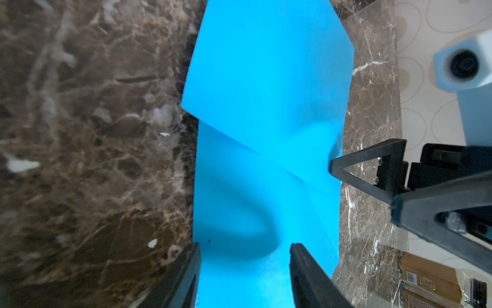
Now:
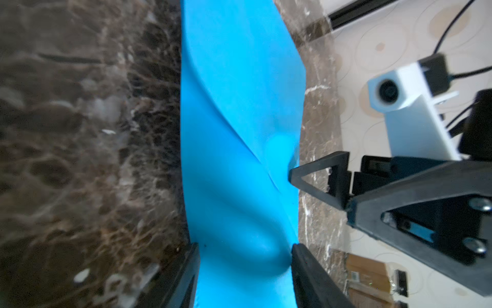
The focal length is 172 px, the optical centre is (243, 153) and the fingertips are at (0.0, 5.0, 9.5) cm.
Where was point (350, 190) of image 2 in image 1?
[405, 183]
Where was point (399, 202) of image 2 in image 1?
[462, 202]
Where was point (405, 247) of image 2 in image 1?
[467, 254]
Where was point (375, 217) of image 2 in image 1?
[426, 217]
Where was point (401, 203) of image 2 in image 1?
[466, 204]
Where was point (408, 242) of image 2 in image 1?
[471, 249]
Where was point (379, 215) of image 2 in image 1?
[434, 216]
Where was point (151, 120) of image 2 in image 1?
[195, 121]
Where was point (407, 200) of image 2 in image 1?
[473, 202]
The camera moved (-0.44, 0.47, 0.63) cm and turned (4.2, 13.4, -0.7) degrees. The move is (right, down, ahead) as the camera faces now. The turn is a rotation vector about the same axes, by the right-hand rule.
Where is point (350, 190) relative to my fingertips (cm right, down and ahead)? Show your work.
Match in image 1: (405, 183)
Lens distortion: small
Corrected for the turn = (405, 183) rotated by (-4.2, -13.4, 0.7) degrees = (343, 192)
Parallax in x = 343 − 350 = -7 px, too small to triangulate
Estimated depth ≈ 21.7 cm
Right of the camera ≈ 13.5 cm
Down from the camera ≈ 4.2 cm
Offset = (right, down, depth) − fingertips = (13.5, 4.2, 21.7) − (0.0, 5.0, 9.5) = (13.5, -0.8, 12.2) cm
Between the fingers? no
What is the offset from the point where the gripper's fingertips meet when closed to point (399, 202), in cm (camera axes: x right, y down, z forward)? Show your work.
Match in image 1: (462, 202)
Lens distortion: small
Corrected for the turn = (462, 202) rotated by (-4.2, -13.4, 0.7) degrees = (382, 206)
Parallax in x = 382 − 399 = -17 px
Pixels from centre = 382 − 243 = 139 px
Depth = (focal length × move right − pixels from centre × move ahead) ÷ parallax = (172 × (-0.44) − 139 × 0.63) ÷ (-17) = (-75.68 − 87.57) ÷ (-17) = -163.25 ÷ (-17) = 9.6 cm
Right of the camera ≈ 8.7 cm
Down from the camera ≈ 2.5 cm
Offset = (right, down, depth) − fingertips = (8.7, 2.5, 9.6) − (0.0, 5.0, 9.5) = (8.7, -2.5, 0.1) cm
Between the fingers? no
